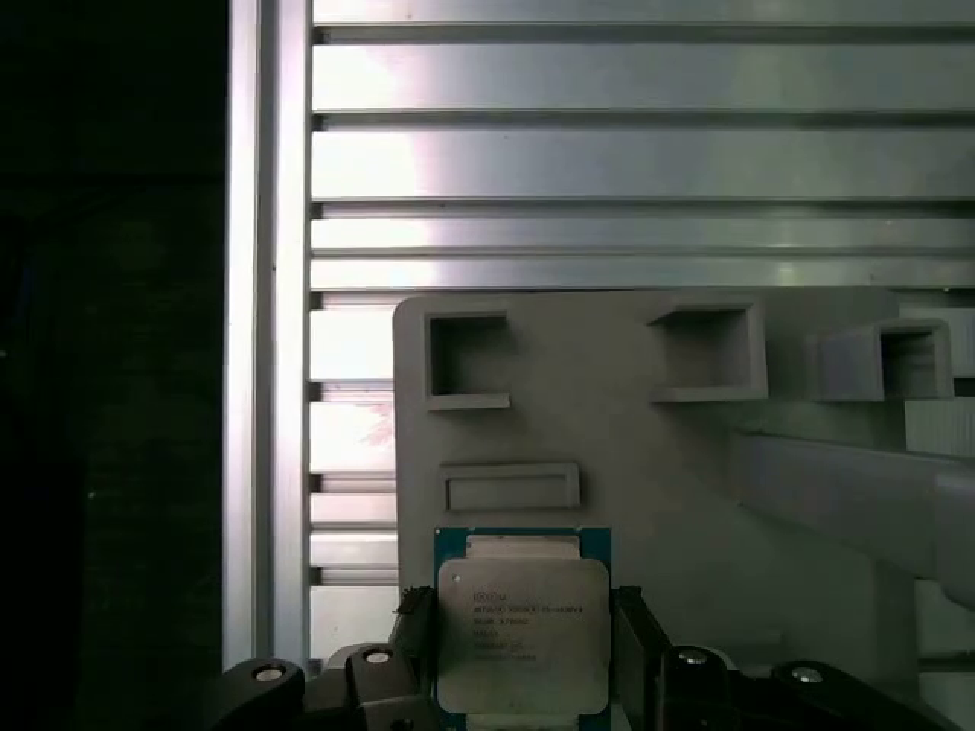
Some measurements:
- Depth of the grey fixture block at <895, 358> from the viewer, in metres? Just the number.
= 0.237
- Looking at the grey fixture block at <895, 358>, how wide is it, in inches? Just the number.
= 1.1
